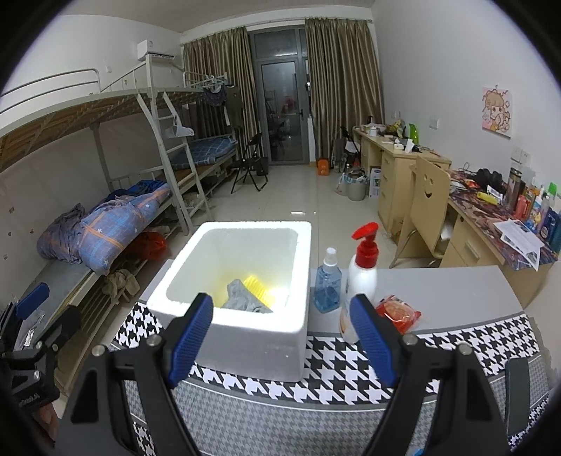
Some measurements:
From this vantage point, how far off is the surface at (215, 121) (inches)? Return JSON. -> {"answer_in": 128.7}
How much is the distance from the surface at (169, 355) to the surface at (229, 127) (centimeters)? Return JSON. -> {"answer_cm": 365.6}
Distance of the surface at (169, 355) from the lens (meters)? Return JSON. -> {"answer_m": 0.066}
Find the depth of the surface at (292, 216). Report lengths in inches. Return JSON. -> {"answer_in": 86.1}
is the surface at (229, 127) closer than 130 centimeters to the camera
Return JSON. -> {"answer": false}
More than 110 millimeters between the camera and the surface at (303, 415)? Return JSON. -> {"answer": true}
